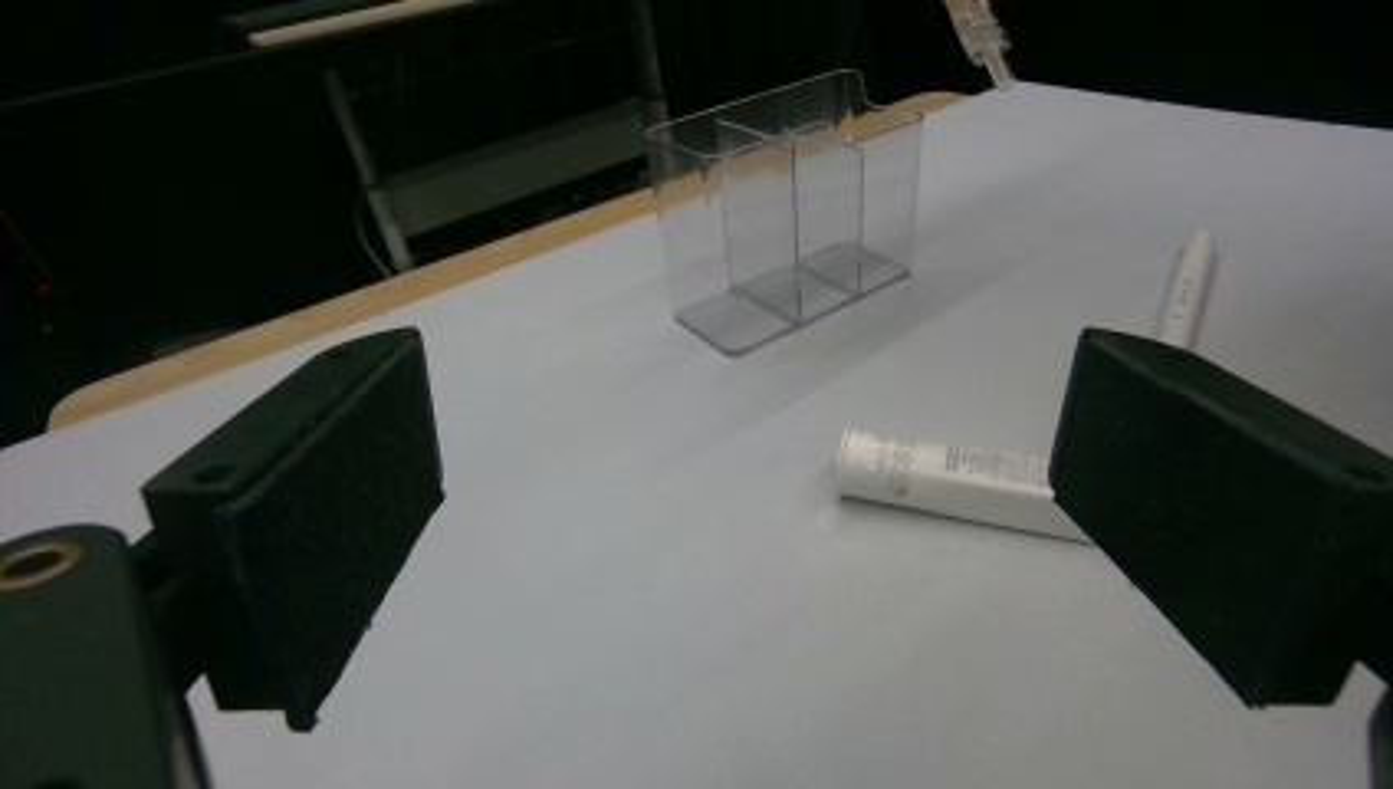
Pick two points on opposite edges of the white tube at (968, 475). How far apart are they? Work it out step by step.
Physical size ≈ 2.5 cm
Endpoints: (960, 518), (974, 447)
Size in pixels = √((974 − 960)² + (518 − 447)²) = 72 px
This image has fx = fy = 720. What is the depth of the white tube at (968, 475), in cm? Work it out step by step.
Distance from the camera = focal length × physical size ÷ size in pixels = 720 × 2.5 ÷ 72 = 25.0 cm
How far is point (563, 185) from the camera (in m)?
1.865
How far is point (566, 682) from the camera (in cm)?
21.9
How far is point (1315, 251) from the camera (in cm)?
36.8
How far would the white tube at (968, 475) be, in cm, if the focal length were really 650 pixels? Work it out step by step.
Distance from the camera = focal length × physical size ÷ size in pixels = 650 × 2.5 ÷ 72 = 22.6 cm
